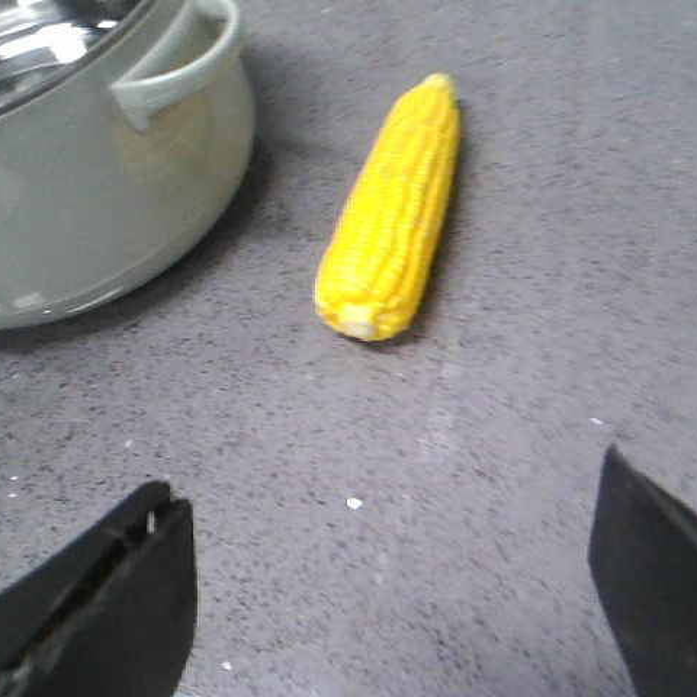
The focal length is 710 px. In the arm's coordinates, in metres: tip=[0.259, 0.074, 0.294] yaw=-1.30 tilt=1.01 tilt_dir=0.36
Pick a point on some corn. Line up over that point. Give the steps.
Corn: at (373, 272)
Going straight down, the gripper lands: below the image
Error right in the image ≈ -0.022 m
Error up in the image ≈ 0.170 m
Image right, in the arm's axes = (cos(yaw), sin(yaw)) = (cos(-1.30), sin(-1.30)) = (0.267, -0.964)
Image up, in the arm's axes = (-sin(yaw), cos(yaw)) = (0.964, 0.267)
Move = error right * image right + error up * image up = -0.022 * (0.267, -0.964) + 0.170 * (0.964, 0.267) = (0.158, 0.067) m
Goal = tip + move = (0.259, 0.074) + (0.158, 0.067) = (0.417, 0.141) m
Length of the move = sqrt(0.158^2 + 0.067^2) = 0.172 m
Already lined up (within 0.02 m)? 0.172 >= 0.02, so no
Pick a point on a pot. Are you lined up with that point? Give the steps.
Pot: at (83, 127)
Going straight down, the gripper lands: below the image
Error right in the image ≈ -0.132 m
Error up in the image ≈ 0.203 m
Image right, in the arm's axes = (cos(yaw), sin(yaw)) = (cos(-1.30), sin(-1.30)) = (0.267, -0.964)
Image up, in the arm's axes = (-sin(yaw), cos(yaw)) = (0.964, 0.267)
Move = error right * image right + error up * image up = -0.132 * (0.267, -0.964) + 0.203 * (0.964, 0.267) = (0.160, 0.181) m
Goal = tip + move = (0.259, 0.074) + (0.160, 0.181) = (0.419, 0.255) m
Length of the move = sqrt(0.160^2 + 0.181^2) = 0.242 m
Lined up (within 0.02 m)? 0.242 >= 0.02, so no
